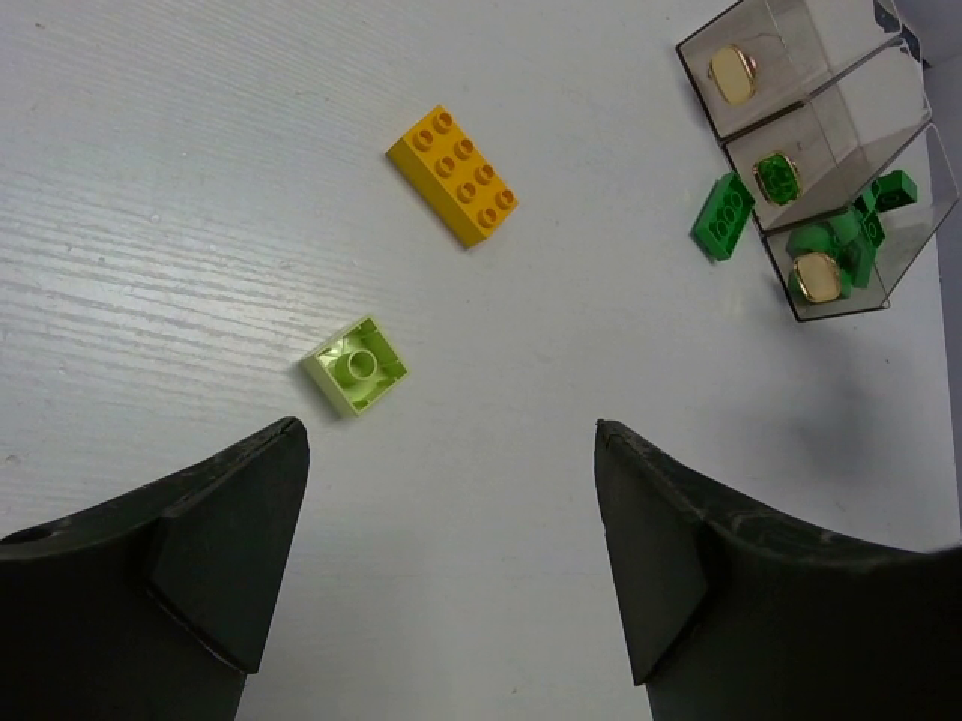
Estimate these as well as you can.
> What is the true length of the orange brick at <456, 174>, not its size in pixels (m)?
approximately 0.063 metres
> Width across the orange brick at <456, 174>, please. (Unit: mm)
approximately 37 millimetres
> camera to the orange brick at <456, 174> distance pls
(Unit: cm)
approximately 29.0 centimetres
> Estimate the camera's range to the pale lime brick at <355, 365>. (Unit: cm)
approximately 25.8 centimetres
